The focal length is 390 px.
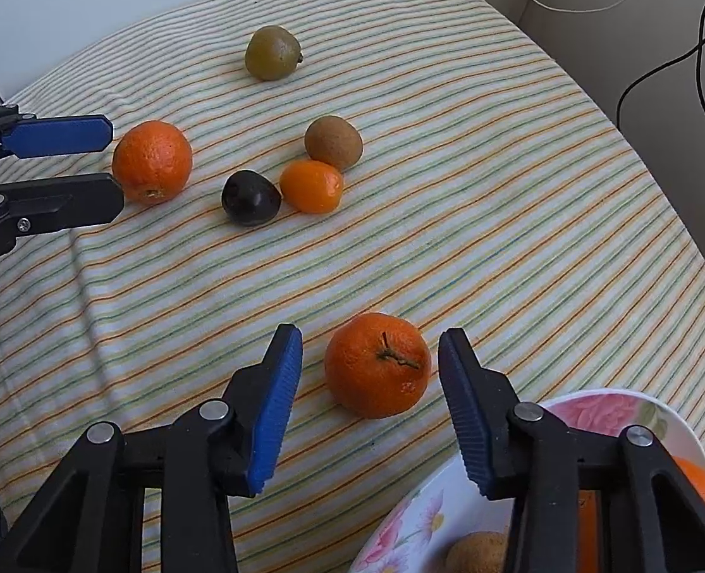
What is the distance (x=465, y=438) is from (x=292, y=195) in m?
0.122

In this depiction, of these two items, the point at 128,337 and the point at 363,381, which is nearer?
the point at 363,381

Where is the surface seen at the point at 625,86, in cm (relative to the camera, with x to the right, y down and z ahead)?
(30.5, -21.2, 31.3)

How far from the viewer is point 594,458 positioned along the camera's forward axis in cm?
6.6

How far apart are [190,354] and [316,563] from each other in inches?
3.75

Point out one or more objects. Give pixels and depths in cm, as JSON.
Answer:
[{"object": "floral plate", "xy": [401, 534], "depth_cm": 10.2}, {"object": "dark plum", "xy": [250, 197], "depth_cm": 15.3}, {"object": "cloth", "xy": [490, 154], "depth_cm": 19.2}, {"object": "kiwi", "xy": [476, 562], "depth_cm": 10.2}, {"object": "stemmed tangerine", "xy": [379, 365], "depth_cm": 12.3}]

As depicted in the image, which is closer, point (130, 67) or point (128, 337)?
point (128, 337)

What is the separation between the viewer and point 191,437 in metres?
0.070

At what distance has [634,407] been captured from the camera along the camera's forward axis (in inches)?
4.67

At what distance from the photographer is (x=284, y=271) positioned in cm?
16.1

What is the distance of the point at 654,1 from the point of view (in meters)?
0.218

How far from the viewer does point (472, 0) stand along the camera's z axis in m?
0.247

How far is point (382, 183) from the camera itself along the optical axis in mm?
180

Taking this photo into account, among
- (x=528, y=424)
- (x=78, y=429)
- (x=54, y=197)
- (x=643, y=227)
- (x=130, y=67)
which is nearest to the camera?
(x=528, y=424)

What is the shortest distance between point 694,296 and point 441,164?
0.581 ft

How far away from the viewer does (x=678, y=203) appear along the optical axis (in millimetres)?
319

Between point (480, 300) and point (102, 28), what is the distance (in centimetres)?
33.0

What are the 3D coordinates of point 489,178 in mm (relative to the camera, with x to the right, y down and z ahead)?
(70, -54, 186)
